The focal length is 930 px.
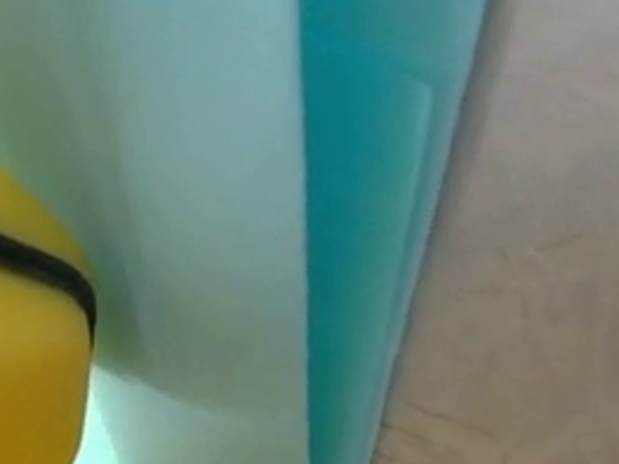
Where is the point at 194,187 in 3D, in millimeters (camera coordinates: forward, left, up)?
(69, 9, 3)

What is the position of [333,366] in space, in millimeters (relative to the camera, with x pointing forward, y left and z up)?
(69, -2, -10)

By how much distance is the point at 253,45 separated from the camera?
0.062 meters

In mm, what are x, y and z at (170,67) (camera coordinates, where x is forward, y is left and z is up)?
(66, 10, 12)

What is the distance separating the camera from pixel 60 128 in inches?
2.90

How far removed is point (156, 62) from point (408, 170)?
20 millimetres

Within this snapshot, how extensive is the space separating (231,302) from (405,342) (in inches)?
0.55

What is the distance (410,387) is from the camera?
6.6 centimetres

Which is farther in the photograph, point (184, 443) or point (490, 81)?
point (184, 443)

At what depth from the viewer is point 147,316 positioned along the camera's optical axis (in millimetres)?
76

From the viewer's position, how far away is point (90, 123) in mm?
72

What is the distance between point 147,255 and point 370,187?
2.1 cm

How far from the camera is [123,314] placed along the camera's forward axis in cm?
7.7

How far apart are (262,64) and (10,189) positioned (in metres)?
0.020

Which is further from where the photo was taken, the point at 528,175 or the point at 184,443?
the point at 184,443

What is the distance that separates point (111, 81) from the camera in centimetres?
6.9

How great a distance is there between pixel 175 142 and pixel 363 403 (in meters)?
0.023

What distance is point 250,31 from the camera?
6.1 cm

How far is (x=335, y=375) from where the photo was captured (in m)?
0.069
